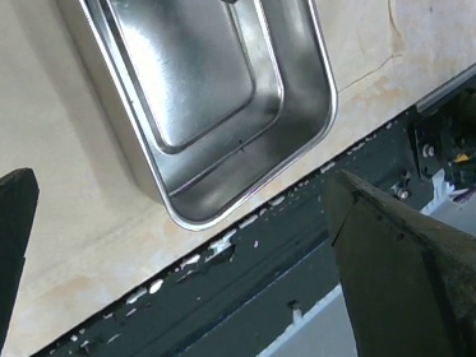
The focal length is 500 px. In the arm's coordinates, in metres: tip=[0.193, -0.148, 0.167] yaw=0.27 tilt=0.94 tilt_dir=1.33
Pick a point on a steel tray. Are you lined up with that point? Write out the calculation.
Steel tray: pixel (217, 91)
Going straight down, the gripper lands at: (31, 135)
Error right in the image ~ 0.133 m
Error up in the image ~ 0.021 m
Image right, in the arm's axes = (cos(yaw), sin(yaw)) = (cos(0.27), sin(0.27)) = (0.964, 0.267)
Image up, in the arm's axes = (-sin(yaw), cos(yaw)) = (-0.267, 0.964)
Move = error right * image right + error up * image up = 0.133 * (0.964, 0.267) + 0.021 * (-0.267, 0.964) = (0.123, 0.056) m
New position = tip + move = (0.193, -0.148) + (0.123, 0.056) = (0.316, -0.092) m
Length of the move = sqrt(0.123**2 + 0.056**2) = 0.135 m
Lined up (within 0.02 m)? 0.135 >= 0.02, so no
